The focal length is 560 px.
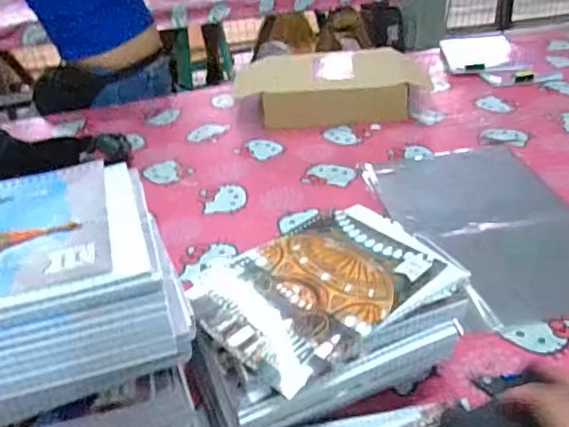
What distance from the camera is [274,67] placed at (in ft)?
3.71

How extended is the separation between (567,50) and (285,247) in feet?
3.55

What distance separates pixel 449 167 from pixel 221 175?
368mm

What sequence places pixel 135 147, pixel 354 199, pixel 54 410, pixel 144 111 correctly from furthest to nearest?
pixel 144 111 > pixel 135 147 > pixel 354 199 > pixel 54 410

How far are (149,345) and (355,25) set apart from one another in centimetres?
208.9

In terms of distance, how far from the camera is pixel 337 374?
1.464 ft

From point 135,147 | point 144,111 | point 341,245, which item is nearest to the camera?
point 341,245

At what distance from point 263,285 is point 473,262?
31.8cm

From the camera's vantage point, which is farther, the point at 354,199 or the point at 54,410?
the point at 354,199

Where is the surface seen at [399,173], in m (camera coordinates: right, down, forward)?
(0.182, -0.062, 0.874)

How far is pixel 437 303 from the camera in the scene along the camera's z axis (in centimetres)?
47.2

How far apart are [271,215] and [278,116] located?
296 mm

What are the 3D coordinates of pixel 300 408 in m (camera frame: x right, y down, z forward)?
(0.013, 0.153, 0.440)

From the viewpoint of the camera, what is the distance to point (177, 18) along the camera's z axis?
6.631ft

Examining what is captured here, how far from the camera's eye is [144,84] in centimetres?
127.9

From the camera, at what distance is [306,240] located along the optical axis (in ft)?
1.79

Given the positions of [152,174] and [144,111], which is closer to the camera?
[152,174]

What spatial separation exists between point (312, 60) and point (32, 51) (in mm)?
1337

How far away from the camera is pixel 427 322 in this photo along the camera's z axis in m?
0.47

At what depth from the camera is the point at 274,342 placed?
0.44 metres

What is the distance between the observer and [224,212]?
32.48 inches

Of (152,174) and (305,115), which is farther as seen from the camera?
(305,115)

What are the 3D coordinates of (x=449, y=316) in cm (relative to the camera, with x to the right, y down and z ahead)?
(14.0, 8.7, 47.2)
